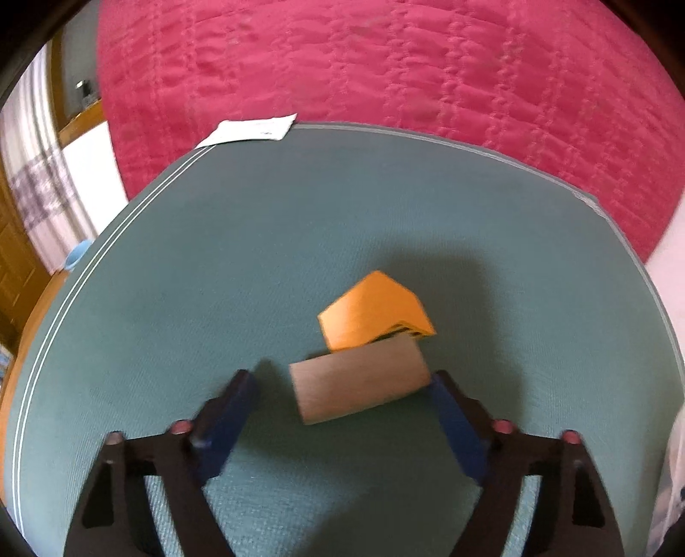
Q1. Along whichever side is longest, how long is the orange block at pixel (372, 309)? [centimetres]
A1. 5.4 cm.

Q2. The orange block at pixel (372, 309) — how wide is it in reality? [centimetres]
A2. 3.3 cm.

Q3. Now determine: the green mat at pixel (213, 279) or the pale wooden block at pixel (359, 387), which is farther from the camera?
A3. The green mat.

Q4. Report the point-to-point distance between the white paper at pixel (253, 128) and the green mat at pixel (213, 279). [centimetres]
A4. 32.7 cm.

